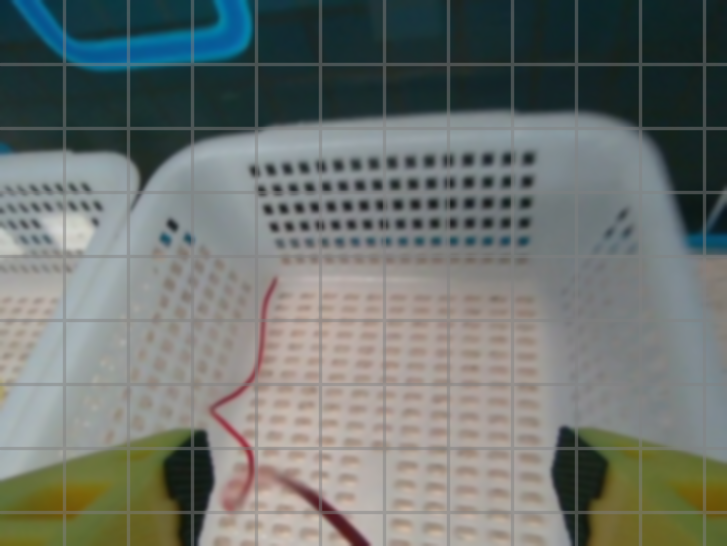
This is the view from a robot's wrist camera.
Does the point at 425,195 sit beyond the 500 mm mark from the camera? Nope
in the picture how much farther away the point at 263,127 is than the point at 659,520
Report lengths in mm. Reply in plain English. The extra depth of the point at 263,127 over the point at 659,520 is 245 mm.
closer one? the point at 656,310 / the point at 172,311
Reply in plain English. Weighing the point at 656,310 against the point at 172,311 for camera distance, the nearer is the point at 656,310.
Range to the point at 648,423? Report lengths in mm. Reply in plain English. In camera coordinates, the point at 648,423 has a depth of 175 mm.
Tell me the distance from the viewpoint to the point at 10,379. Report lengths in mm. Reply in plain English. The photo places the point at 10,379 at a depth of 347 mm.
